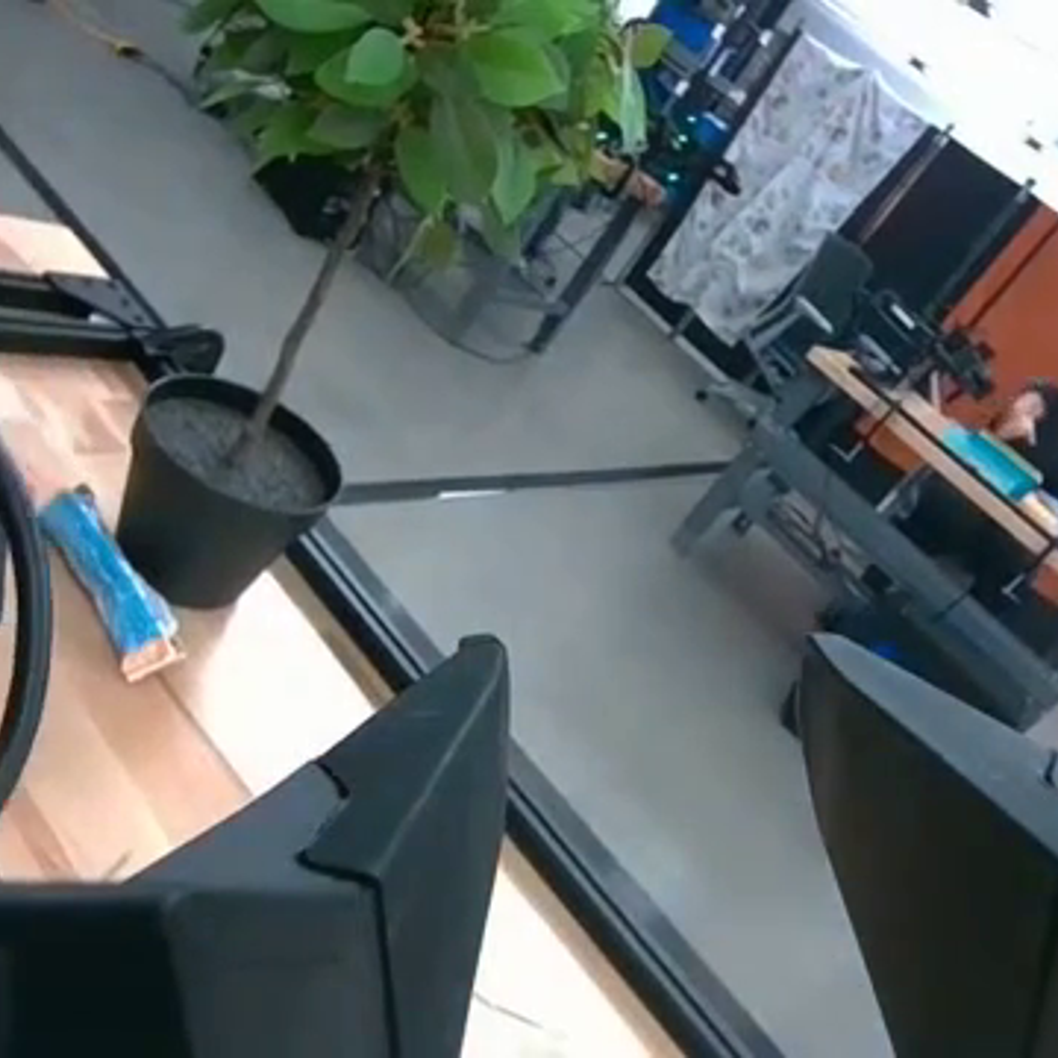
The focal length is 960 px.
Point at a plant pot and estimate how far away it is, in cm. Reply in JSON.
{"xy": [216, 515], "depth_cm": 51.2}
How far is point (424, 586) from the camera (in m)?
2.265
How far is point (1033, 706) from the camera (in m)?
2.214
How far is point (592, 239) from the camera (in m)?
3.907
